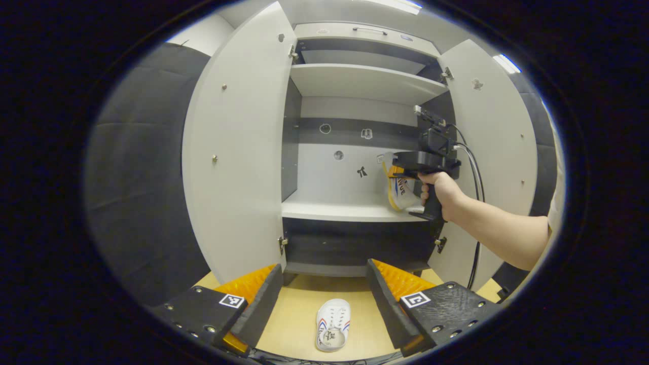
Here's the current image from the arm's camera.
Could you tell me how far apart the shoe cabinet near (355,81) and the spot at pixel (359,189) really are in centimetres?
44.9 centimetres
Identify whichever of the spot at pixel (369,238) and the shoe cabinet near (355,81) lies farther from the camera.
Looks like the spot at pixel (369,238).
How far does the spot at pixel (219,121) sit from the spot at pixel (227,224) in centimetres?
roughly 14.5 centimetres
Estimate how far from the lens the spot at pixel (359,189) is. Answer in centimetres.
61.8 centimetres or so.
